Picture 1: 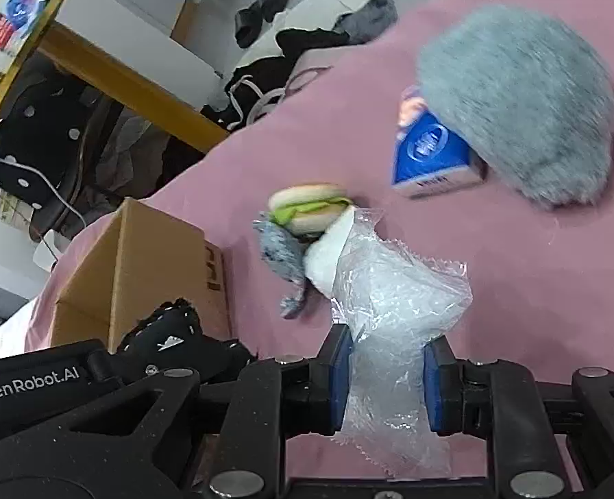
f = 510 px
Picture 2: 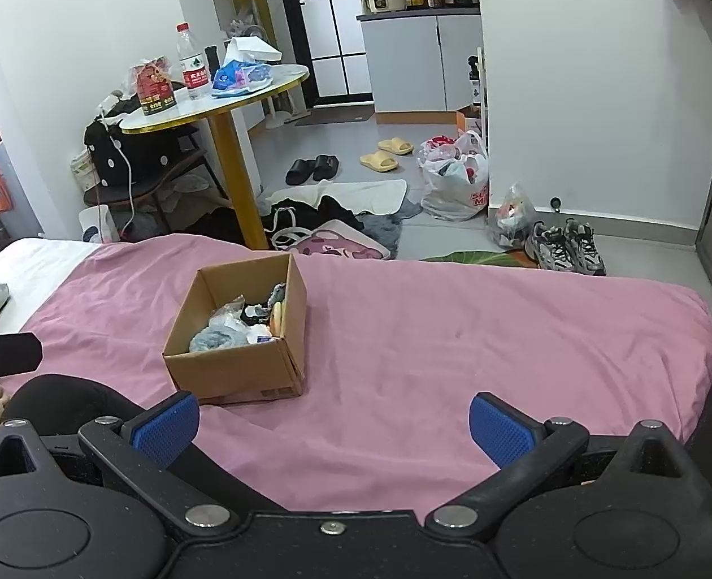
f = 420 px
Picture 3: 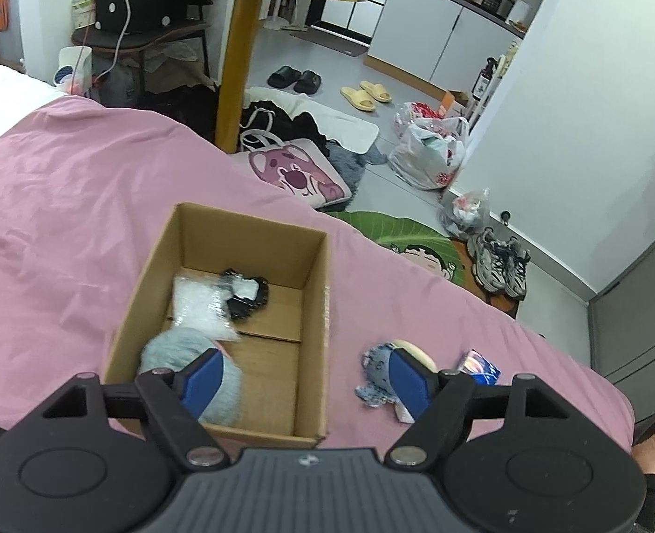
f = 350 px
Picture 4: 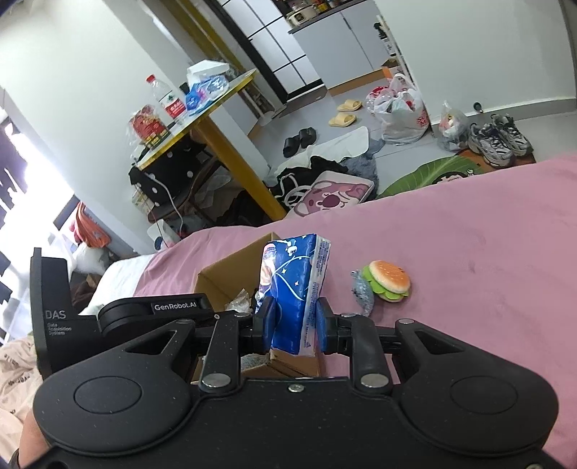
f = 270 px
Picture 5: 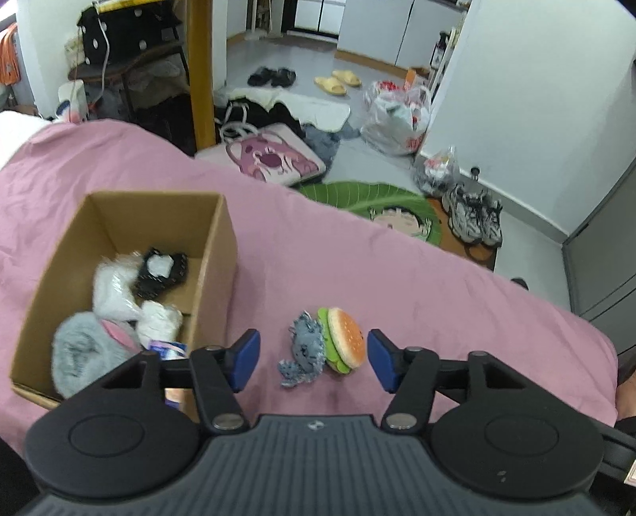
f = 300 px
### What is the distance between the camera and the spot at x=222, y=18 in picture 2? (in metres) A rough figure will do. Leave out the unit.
2.51

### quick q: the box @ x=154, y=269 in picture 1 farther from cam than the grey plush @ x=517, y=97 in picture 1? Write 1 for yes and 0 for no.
1

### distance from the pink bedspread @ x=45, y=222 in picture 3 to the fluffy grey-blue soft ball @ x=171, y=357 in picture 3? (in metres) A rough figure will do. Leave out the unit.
0.28

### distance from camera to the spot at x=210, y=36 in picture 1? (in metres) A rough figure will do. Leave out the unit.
2.14

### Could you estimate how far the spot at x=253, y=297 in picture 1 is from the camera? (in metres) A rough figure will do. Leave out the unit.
0.36

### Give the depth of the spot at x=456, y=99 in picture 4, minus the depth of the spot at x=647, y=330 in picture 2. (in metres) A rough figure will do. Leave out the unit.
0.48

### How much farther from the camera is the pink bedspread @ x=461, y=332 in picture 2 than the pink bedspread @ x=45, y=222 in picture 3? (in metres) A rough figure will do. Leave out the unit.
0.22

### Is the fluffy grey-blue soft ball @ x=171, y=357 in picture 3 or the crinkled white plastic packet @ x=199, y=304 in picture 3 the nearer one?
fluffy grey-blue soft ball

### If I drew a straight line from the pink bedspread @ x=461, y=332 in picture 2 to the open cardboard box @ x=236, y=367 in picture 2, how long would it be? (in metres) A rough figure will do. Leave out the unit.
0.29

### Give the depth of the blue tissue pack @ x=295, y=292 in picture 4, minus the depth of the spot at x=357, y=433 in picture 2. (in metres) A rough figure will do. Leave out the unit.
-0.31

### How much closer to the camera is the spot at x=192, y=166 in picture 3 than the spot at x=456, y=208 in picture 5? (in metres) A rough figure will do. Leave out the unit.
0.53

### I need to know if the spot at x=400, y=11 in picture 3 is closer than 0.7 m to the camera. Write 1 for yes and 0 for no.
0

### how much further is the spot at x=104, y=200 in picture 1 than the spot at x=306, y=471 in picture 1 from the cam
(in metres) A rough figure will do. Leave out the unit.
1.08

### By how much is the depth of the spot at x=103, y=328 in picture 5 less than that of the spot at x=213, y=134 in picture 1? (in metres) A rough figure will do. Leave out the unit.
0.95

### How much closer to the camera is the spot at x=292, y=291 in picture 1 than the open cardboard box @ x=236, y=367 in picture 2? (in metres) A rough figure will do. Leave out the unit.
0.13

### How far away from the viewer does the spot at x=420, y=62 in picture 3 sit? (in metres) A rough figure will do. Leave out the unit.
1.97

